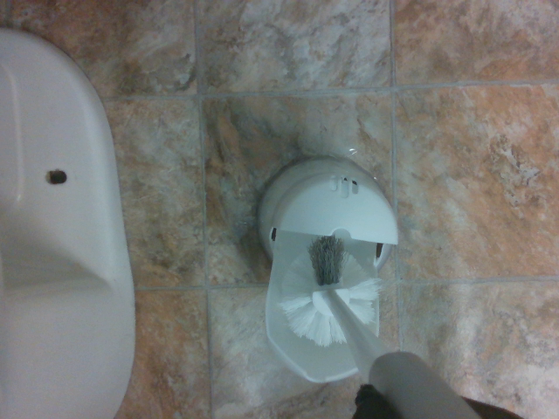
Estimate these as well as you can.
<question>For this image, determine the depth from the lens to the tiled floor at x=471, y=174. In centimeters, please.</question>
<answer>The tiled floor at x=471, y=174 lies at roughly 54.3cm from the camera.</answer>
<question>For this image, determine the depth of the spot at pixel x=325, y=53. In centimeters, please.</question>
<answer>The spot at pixel x=325, y=53 lies at roughly 54.6cm from the camera.</answer>
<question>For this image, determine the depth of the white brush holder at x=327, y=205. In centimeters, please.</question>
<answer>The white brush holder at x=327, y=205 lies at roughly 36.8cm from the camera.</answer>
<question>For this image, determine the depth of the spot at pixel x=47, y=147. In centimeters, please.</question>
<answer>The spot at pixel x=47, y=147 lies at roughly 54.2cm from the camera.</answer>
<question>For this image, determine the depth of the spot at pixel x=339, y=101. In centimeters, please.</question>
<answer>The spot at pixel x=339, y=101 lies at roughly 54.8cm from the camera.</answer>
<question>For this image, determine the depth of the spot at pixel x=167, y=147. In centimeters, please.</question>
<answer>The spot at pixel x=167, y=147 lies at roughly 55.7cm from the camera.</answer>
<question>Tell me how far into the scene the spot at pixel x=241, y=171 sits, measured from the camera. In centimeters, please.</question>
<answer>The spot at pixel x=241, y=171 is at a depth of 55.4cm.</answer>
